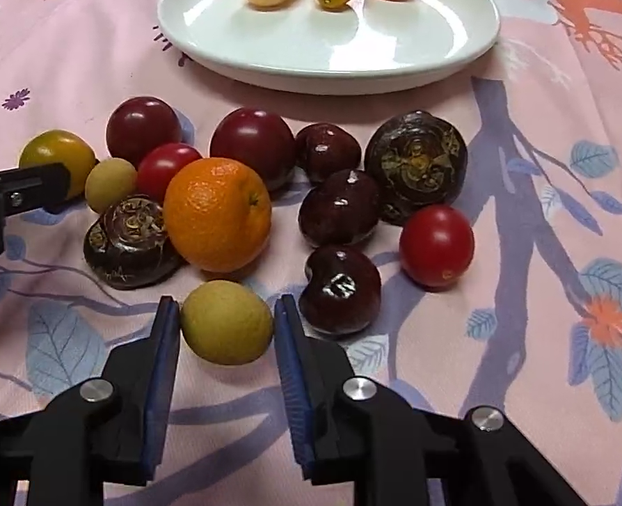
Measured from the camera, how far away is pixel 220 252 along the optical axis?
0.15m

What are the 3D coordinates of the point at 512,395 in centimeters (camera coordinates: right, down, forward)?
(7.8, 5.5, 14.4)

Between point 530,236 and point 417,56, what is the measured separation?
0.15 m

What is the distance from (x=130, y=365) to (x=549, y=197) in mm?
205

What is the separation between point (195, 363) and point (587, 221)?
19.8 centimetres

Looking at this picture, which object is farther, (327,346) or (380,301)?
(380,301)

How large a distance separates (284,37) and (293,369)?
9.95 inches

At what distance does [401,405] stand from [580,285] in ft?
0.46

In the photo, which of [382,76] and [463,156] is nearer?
[463,156]

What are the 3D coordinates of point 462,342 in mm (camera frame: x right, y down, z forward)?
(60, 36, 159)

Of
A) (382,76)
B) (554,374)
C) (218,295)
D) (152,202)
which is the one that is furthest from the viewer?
(382,76)

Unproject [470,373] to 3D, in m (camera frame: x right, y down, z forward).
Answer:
(0.062, 0.046, 0.152)

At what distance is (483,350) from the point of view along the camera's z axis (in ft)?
0.51

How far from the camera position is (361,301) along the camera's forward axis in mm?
149

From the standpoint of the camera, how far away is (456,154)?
173 mm

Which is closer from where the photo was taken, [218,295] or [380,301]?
[218,295]

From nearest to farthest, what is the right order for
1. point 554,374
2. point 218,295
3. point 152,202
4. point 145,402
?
1. point 145,402
2. point 218,295
3. point 554,374
4. point 152,202

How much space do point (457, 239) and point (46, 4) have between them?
49.1 centimetres

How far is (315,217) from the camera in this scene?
0.539 ft

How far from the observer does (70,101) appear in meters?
0.24

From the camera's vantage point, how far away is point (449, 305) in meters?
0.17

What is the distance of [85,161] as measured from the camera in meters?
0.18

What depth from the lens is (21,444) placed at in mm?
59
